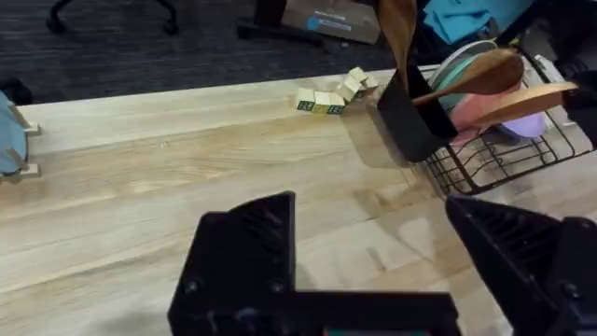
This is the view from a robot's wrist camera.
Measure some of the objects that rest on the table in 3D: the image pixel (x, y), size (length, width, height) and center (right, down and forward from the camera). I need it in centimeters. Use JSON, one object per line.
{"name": "black utensil holder", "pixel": [418, 133], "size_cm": [15.7, 6.5, 12.4], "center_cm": [20.4, -8.3, 64.0]}
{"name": "wooden block", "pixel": [305, 100], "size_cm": [3.4, 3.2, 2.9], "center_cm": [1.0, -12.7, 65.5]}
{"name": "wooden block", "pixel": [349, 87], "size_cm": [3.7, 2.8, 6.0], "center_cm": [9.1, -14.5, 67.4]}
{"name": "wooden block", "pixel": [322, 101], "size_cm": [3.2, 2.7, 3.0], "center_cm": [4.2, -12.5, 66.4]}
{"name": "wooden block", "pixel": [337, 105], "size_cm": [2.8, 2.8, 3.0], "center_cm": [7.0, -12.3, 67.2]}

